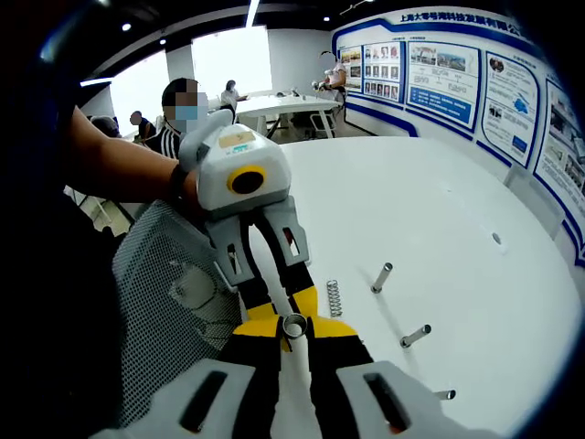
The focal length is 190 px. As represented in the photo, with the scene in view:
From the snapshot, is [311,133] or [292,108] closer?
[292,108]

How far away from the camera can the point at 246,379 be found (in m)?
0.04

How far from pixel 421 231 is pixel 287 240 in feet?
1.02

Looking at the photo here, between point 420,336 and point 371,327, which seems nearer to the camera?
point 420,336

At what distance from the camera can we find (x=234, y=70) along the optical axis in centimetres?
305.5

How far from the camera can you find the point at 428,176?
1.656ft

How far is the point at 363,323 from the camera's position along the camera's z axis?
0.725 feet

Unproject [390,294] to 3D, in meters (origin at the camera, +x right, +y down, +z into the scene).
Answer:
(0.139, 0.101, 0.247)

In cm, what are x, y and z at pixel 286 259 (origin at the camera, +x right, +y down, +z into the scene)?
(-0.8, 2.8, 15.9)

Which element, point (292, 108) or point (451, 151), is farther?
point (292, 108)

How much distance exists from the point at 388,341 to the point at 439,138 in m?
2.67

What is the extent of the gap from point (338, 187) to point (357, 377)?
1.457 feet

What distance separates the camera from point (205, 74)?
290.5 cm

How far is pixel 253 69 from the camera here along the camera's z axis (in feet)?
10.37

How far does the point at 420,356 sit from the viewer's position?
16.9cm

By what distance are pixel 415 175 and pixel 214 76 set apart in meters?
4.54

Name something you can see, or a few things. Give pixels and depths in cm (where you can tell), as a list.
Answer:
- end pin (381,277): 23.0 cm
- little ring (294,324)

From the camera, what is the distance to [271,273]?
0.956ft
